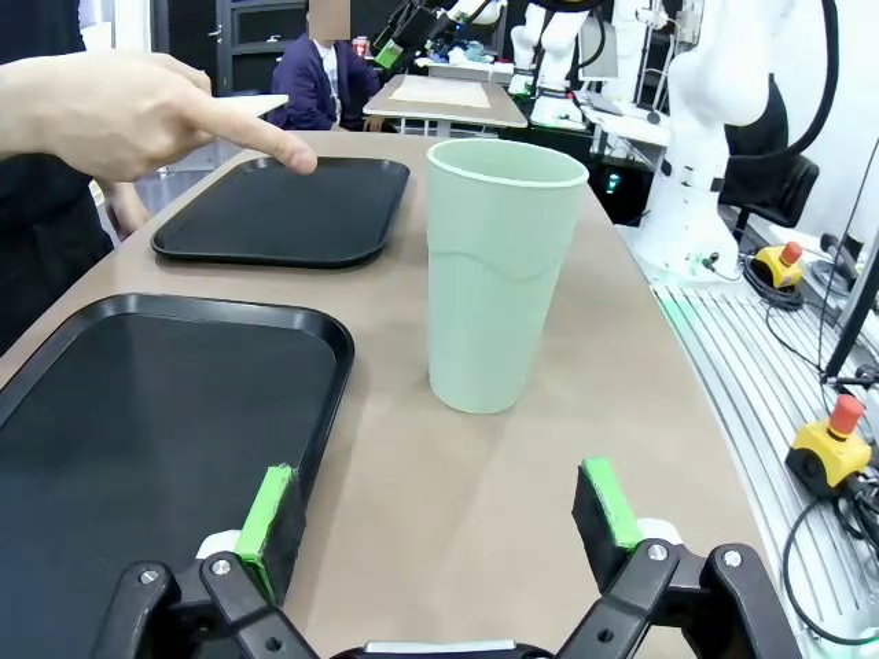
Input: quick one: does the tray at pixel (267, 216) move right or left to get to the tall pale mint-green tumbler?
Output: right
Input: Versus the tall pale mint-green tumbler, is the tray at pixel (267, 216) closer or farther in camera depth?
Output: farther
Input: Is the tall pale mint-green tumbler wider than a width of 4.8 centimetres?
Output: yes
